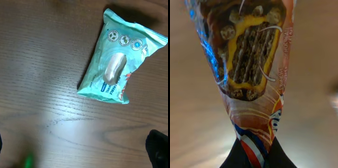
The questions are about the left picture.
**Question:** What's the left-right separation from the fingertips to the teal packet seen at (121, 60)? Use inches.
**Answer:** right: 2.4

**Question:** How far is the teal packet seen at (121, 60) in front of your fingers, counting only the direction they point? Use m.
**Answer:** 0.113

